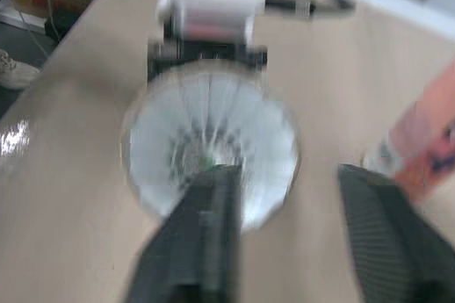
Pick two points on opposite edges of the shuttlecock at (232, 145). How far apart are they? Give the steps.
Physical size: about 7.1 cm
Endpoints: (125, 127), (299, 157)
Size in pixels = sqrt((299 - 125)^2 + (157 - 127)^2) = 177 px
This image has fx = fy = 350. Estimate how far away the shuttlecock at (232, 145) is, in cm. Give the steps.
Depth = focal length * physical size / size in pixels = 350 * 7.1 / 177 = 14.0 cm
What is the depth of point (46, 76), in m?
0.29
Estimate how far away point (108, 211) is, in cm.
23.5
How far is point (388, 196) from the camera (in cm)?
7.5
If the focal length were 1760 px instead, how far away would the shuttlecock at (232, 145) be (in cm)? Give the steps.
Depth = focal length * physical size / size in pixels = 1760 * 7.1 / 177 = 70.6 cm
